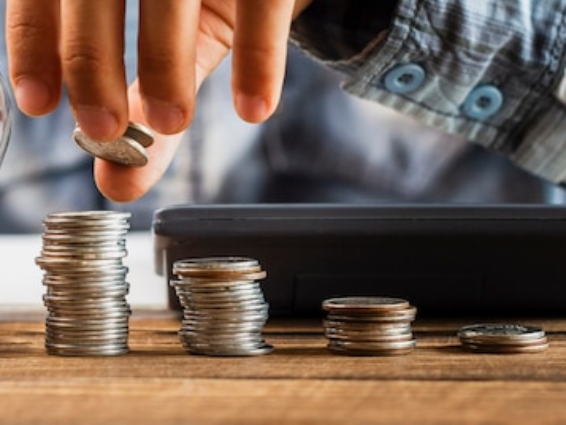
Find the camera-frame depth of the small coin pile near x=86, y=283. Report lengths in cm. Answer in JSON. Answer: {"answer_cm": 53.1}
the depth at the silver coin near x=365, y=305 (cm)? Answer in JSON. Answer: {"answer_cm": 51.6}
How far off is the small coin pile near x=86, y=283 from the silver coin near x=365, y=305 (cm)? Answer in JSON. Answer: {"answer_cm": 8.1}
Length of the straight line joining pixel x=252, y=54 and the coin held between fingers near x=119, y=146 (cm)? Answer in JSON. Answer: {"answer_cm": 5.1}
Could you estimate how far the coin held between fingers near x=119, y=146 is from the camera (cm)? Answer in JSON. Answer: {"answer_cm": 55.8}
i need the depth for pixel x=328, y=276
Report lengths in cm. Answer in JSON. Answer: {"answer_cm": 58.9}
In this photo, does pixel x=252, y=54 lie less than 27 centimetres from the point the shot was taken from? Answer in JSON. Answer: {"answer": false}
